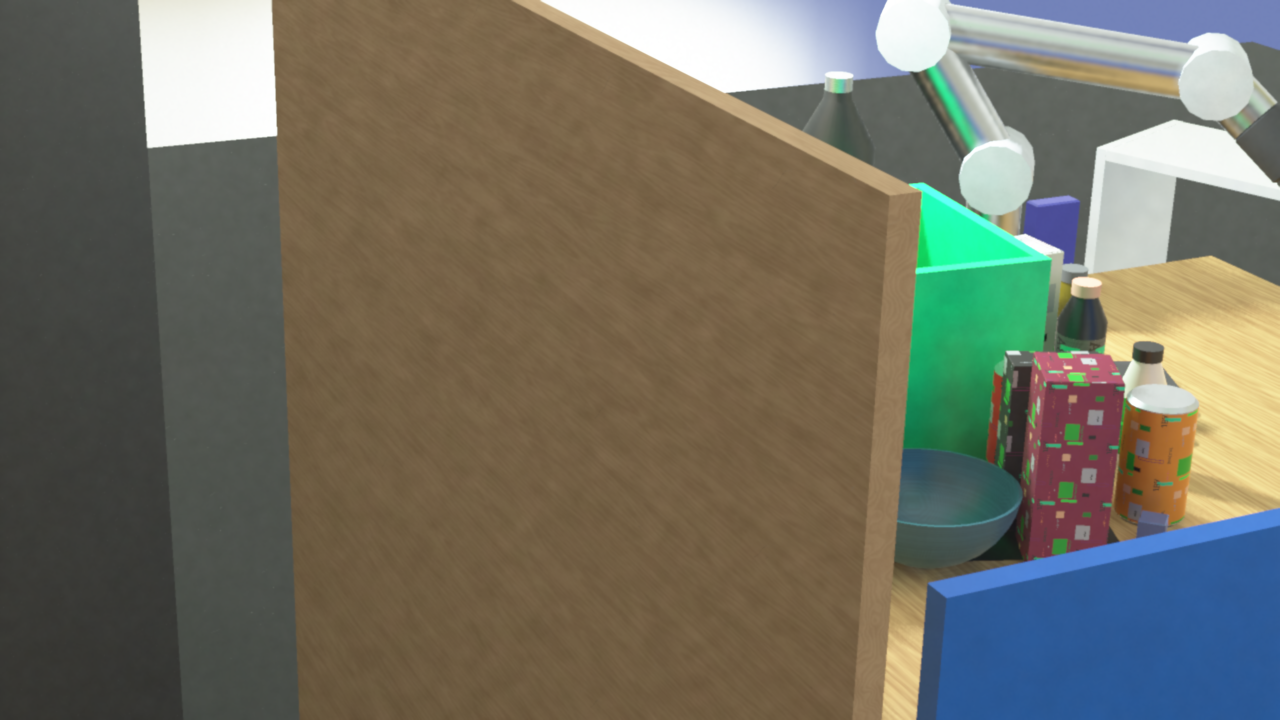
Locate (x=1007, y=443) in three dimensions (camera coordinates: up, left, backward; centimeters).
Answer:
(-7.6, -33.5, -192.2)

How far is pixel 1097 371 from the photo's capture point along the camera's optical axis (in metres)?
1.84

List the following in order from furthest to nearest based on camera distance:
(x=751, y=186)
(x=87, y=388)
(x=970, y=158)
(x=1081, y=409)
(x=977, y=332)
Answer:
(x=87, y=388) → (x=970, y=158) → (x=977, y=332) → (x=1081, y=409) → (x=751, y=186)

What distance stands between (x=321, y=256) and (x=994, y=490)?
681 mm

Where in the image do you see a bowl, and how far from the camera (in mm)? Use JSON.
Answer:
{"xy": [951, 501], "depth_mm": 1956}

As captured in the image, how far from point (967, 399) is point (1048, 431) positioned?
202 millimetres

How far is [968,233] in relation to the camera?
212.3 centimetres

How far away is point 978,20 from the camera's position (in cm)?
236.7

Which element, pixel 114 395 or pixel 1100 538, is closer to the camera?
pixel 1100 538

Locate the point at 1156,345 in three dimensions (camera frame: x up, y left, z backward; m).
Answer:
(0.014, -0.505, -2.061)

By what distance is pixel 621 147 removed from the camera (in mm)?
1383

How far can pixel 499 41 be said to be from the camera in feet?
5.09

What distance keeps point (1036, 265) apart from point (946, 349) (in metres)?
0.12

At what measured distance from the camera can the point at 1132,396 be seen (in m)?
1.95

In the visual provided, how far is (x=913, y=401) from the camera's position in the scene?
6.575 ft

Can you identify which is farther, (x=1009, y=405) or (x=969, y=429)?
(x=969, y=429)

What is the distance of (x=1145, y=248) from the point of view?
3.21 m

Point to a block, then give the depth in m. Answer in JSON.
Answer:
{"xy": [1151, 524], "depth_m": 1.923}

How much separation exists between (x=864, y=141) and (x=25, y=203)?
1.16m
